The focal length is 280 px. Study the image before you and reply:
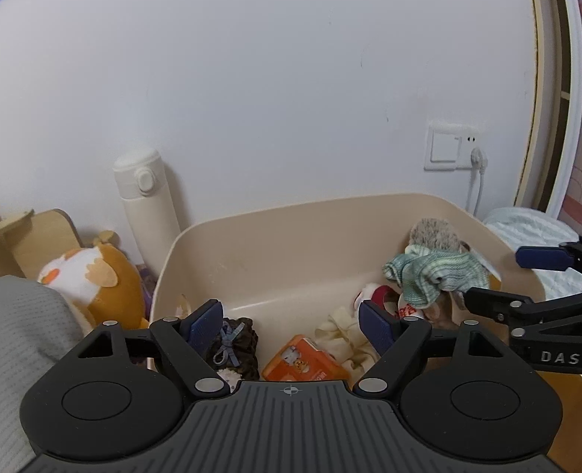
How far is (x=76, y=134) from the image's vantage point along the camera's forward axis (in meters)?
0.276

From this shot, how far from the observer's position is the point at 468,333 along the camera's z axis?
0.255 feet

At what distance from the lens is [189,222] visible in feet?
1.294

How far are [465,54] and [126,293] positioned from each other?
63.1 centimetres

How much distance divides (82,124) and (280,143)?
284mm

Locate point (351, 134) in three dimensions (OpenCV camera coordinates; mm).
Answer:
(90, -151, 388)

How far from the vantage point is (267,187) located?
399 mm

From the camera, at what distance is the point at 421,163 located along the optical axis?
44.4 centimetres

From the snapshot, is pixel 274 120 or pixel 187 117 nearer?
pixel 187 117

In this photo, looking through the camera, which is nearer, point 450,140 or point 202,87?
point 202,87

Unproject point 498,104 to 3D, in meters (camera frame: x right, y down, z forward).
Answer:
(0.440, -0.281, 0.414)

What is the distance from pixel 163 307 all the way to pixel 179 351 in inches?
4.76

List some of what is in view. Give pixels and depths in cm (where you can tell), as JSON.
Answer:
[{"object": "grey fabric", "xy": [28, 329]}, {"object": "small orange printed carton", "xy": [305, 361], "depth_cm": 20.2}, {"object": "beige plastic tub", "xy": [277, 232], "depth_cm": 28.7}]

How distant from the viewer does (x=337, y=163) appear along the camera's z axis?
0.407 m

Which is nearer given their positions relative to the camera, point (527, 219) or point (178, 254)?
point (178, 254)

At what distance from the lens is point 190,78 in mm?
291

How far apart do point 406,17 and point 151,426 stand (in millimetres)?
499

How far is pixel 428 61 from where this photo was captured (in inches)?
13.54
